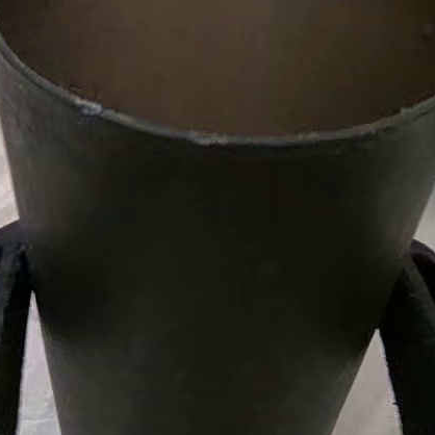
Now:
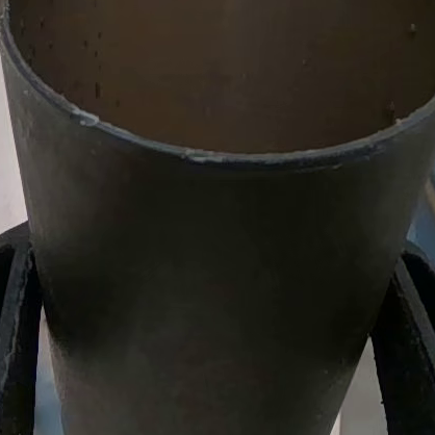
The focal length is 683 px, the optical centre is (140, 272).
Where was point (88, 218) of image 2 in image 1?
on the gripper
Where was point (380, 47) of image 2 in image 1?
moved
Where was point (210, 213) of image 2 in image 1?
on the gripper
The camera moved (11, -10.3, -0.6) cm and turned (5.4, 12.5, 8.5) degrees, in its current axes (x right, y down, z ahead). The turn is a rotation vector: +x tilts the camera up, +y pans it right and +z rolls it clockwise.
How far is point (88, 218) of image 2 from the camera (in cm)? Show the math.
In image 1: it moves with the camera, so can't triangulate
Depth by eye ~ 9.8 cm
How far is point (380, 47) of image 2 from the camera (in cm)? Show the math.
In image 1: it moved, so can't triangulate
Depth by eye ~ 12.4 cm
